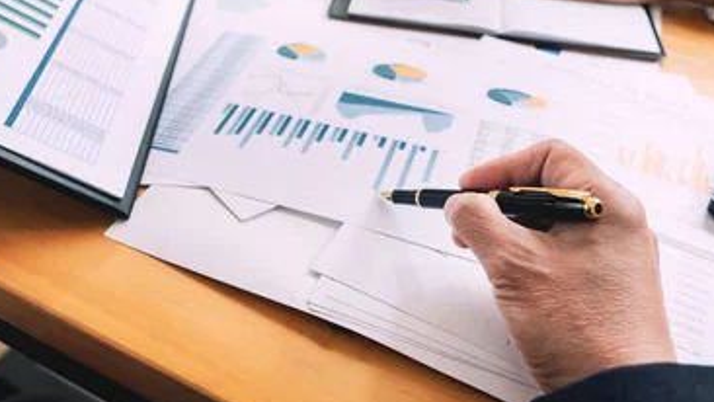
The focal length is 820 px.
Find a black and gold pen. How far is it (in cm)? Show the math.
Pixel: (514, 201)
Opposite edges: (381, 194), (603, 207)
Size in the image = √((603 − 381)² + (207 − 194)²) = 222 px
Real size ≈ 12.7 cm
Distance from the camera = focal length × real size / size in the image = 820 × 12.7 / 222 = 46.9 cm
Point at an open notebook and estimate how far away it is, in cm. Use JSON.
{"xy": [498, 12], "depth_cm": 75.8}
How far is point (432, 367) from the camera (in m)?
0.442
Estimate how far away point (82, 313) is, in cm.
46.5
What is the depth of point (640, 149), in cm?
58.9
